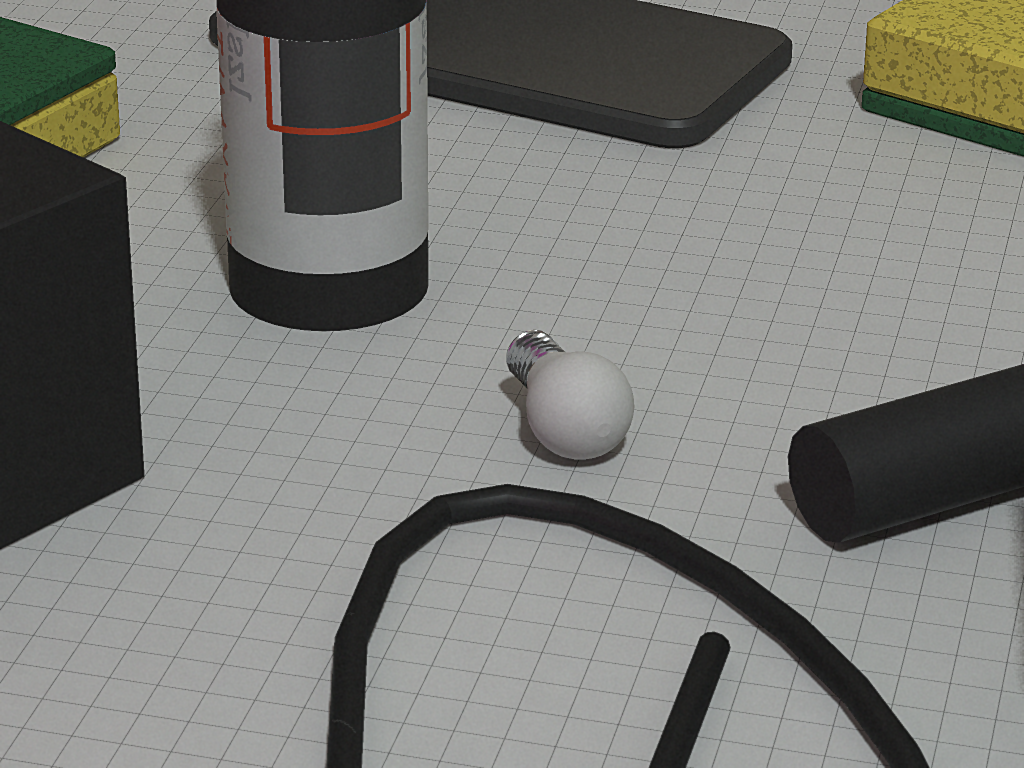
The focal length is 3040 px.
The depth at the spot at pixel (777, 515) is 636 mm.
The depth at the phone @ (599, 64) is 823 mm.
Looking through the camera, the spot at pixel (368, 279) is about 702 mm away.
The camera's distance to the bulb @ (571, 396) comes out to 642 mm.
The camera sees the spot at pixel (210, 143) at a depth of 797 mm.
Looking at the spot at pixel (871, 457) and the spot at pixel (138, 313), what sits nearer the lens is the spot at pixel (871, 457).
Seen from the camera, the spot at pixel (960, 94) lies at a depth of 795 mm.
Seen from the camera, the spot at pixel (383, 143) lies at a depth of 688 mm.
